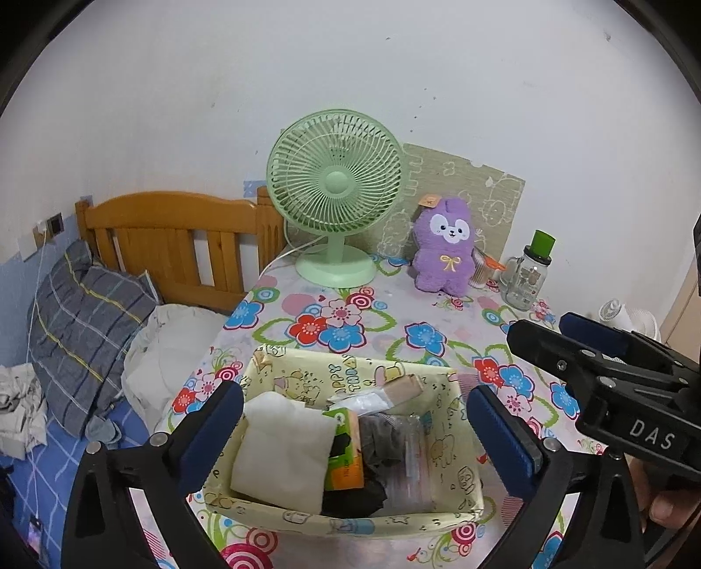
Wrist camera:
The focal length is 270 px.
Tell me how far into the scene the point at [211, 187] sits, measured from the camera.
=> About 0.596 meters
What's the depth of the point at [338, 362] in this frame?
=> About 0.246 meters
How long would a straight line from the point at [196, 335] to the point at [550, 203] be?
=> About 0.884 meters
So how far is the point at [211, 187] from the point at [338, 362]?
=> About 0.624 meters
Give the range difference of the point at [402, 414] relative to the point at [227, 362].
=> About -0.055 meters
